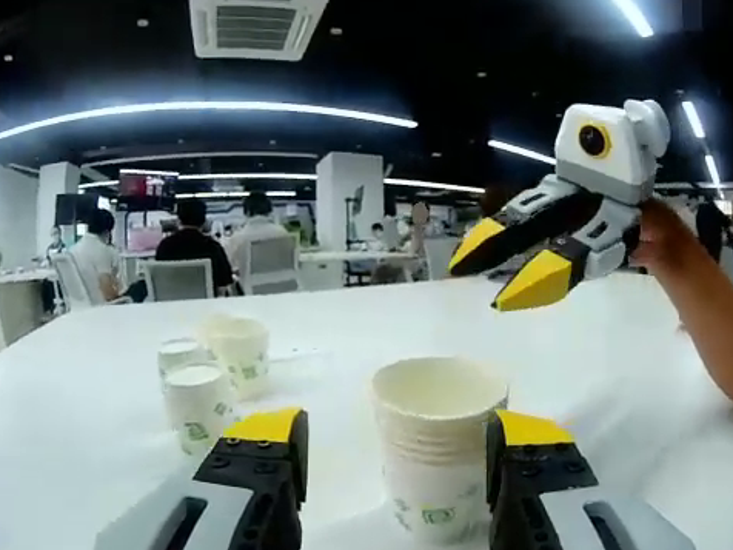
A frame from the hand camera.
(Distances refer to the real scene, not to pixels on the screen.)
> distance the spot at column 188, row 56 and the spot at column 601, row 50
It comes to 374 centimetres.
> Work out how far the spot at column 279, row 287 is from the spot at column 285, row 258.
The distance is about 23 centimetres.
> Looking at this photo, is the spot at column 285, row 258 farther from the camera than the spot at column 301, row 124? (Y/N)
N
> Between the spot at column 616, row 227 and the spot at column 301, row 124, what's the distance?
Around 489 centimetres, point to point.
> For my depth test, please say which of the spot at column 616, row 227 and the spot at column 191, row 144 is the farther object.
My answer is the spot at column 191, row 144.
> I'd like the distance from the camera to the spot at column 601, row 50.
179 centimetres, roughly.
